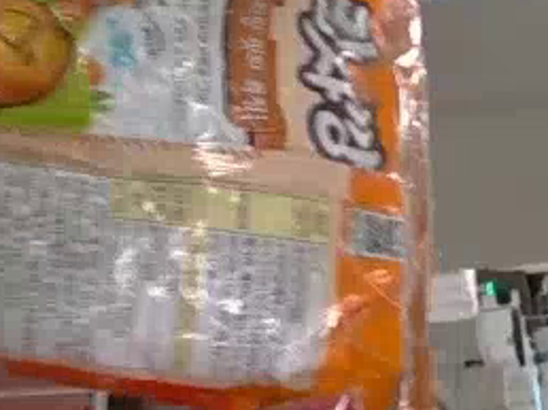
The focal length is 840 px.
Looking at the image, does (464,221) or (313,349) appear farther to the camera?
(464,221)

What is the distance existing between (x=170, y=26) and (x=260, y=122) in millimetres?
35

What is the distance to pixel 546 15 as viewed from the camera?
4.743 ft

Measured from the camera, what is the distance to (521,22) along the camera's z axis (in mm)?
1458

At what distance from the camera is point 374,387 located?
0.228 metres

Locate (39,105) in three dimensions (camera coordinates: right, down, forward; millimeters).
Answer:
(-60, -25, 219)

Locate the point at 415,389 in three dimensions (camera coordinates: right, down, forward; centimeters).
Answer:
(4.0, 5.3, 23.4)

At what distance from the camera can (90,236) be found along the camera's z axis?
214mm

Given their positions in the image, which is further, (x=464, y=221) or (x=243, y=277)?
(x=464, y=221)

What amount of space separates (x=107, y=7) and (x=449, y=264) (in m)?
1.895

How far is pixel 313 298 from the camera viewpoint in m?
0.222

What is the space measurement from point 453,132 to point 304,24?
4.363 ft

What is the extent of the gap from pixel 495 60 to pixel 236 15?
130.5 cm

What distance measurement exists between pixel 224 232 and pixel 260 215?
1.1cm

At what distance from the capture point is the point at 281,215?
221 mm

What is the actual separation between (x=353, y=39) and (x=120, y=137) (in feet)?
0.235

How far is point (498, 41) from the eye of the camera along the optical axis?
146.6 cm

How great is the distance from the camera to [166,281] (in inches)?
8.47

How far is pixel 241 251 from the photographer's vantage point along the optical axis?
21.9cm

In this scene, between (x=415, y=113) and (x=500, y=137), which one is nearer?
(x=415, y=113)

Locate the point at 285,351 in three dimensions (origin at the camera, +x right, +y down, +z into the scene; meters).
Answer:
(0.003, 0.039, 0.221)
